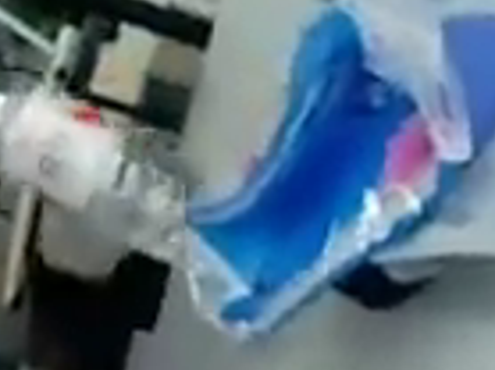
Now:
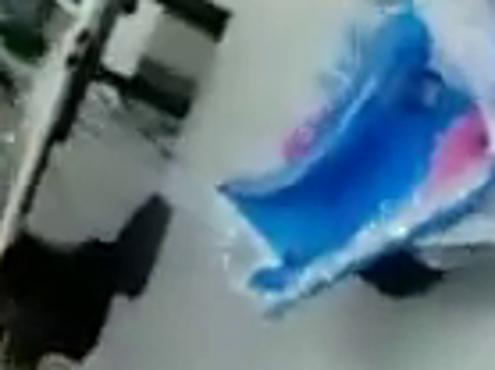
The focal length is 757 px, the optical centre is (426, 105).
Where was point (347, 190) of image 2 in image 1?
[306, 206]
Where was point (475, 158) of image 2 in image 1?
[424, 162]
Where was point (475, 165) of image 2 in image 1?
[425, 170]
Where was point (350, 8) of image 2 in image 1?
[306, 10]
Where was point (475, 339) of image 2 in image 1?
[456, 350]
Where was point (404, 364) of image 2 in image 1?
out of view
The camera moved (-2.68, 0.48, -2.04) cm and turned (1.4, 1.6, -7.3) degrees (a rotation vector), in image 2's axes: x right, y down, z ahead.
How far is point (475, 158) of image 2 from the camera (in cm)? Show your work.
In image 1: (424, 162)
Lens distortion: small
Corrected for the turn = (424, 162) rotated by (-1.4, -1.6, 7.3) degrees = (394, 179)
Disparity in x = 394 - 475 = -81 px
Pixels from centre = 394 - 426 = -32 px
Depth = (focal length * move right - pixels from centre * move ahead) / disparity = (757 * (-2.68) - (-32) * (-2.04)) / (-81) = (-2028.76 - 65.28) / (-81) = -2094.04 / (-81) = 25.9 cm
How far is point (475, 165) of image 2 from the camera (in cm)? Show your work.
In image 1: (425, 170)
Lens distortion: small
Corrected for the turn = (425, 170) rotated by (-1.4, -1.6, 7.3) degrees = (394, 187)
Disparity in x = 394 - 475 = -81 px
Pixels from centre = 394 - 426 = -32 px
Depth = (focal length * move right - pixels from centre * move ahead) / disparity = (757 * (-2.68) - (-32) * (-2.04)) / (-81) = (-2028.76 - 65.28) / (-81) = -2094.04 / (-81) = 25.9 cm
